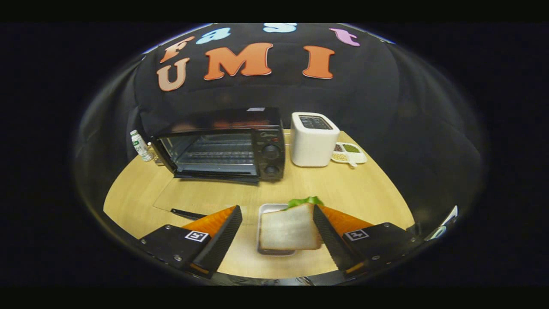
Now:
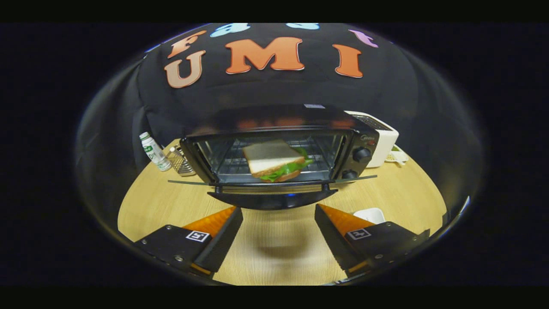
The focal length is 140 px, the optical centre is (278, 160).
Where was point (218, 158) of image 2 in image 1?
[178, 151]
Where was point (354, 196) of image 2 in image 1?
[281, 192]
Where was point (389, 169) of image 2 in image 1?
[338, 170]
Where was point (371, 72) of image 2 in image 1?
[343, 73]
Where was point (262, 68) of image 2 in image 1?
[233, 74]
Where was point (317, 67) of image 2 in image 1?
[285, 71]
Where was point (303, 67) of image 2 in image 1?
[270, 71]
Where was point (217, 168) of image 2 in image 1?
[176, 158]
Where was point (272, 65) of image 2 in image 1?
[243, 71]
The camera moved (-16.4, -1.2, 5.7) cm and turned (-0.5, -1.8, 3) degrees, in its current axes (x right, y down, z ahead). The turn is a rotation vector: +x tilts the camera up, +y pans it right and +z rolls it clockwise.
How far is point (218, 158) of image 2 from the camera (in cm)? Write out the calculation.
In image 1: (178, 151)
Lens distortion: too large to triangulate
Depth ~ 31.9 cm
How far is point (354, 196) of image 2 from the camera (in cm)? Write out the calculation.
In image 1: (281, 192)
Lens distortion: too large to triangulate
Depth ~ 30.3 cm
